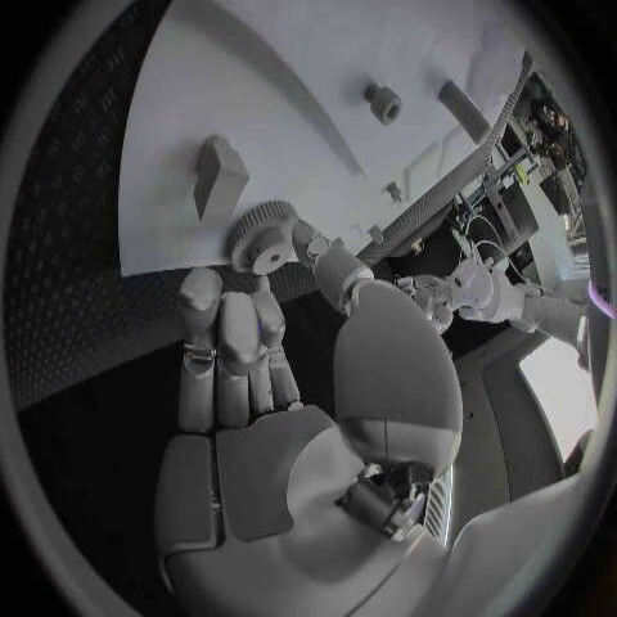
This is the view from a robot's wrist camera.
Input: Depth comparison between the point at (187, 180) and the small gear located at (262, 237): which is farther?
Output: the small gear located at (262, 237)
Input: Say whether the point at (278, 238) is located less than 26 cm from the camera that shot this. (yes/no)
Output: yes
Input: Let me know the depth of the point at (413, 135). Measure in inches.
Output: about 4.0 in
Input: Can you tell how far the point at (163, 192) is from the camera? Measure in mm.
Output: about 58 mm
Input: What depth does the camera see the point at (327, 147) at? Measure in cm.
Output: about 9.0 cm
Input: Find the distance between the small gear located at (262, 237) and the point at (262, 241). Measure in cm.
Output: about 0.2 cm
